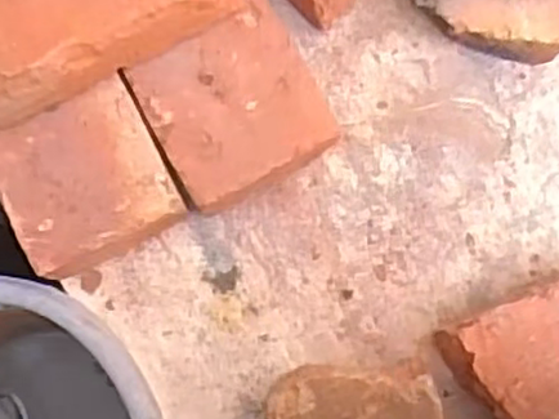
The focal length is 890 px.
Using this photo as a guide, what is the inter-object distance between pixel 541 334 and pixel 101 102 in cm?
29.5

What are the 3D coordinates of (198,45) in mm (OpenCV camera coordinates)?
(-48, -97, 530)

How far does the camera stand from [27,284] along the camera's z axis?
1.858 ft

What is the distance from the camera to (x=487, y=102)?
577 millimetres

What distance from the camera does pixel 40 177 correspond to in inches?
20.85

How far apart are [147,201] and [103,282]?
0.075 metres

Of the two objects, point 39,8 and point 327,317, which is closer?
point 39,8

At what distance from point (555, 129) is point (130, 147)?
0.273m

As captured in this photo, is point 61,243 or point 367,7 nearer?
point 61,243

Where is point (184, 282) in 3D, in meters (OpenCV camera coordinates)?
(-0.061, 0.047, 0.569)

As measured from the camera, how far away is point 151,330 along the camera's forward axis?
0.565 meters

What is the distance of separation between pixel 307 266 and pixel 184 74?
14.3 centimetres

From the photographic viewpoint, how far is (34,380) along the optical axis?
2.301ft

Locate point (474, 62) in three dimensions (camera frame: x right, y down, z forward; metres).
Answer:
(0.128, -0.096, 0.580)

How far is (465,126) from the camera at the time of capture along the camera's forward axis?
0.575m

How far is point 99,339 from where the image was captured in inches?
22.01

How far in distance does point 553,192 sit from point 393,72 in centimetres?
13.0

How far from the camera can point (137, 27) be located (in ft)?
1.595

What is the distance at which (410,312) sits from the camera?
563mm

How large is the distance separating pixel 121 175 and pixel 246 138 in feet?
0.253

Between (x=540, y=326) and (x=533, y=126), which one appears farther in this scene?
(x=533, y=126)
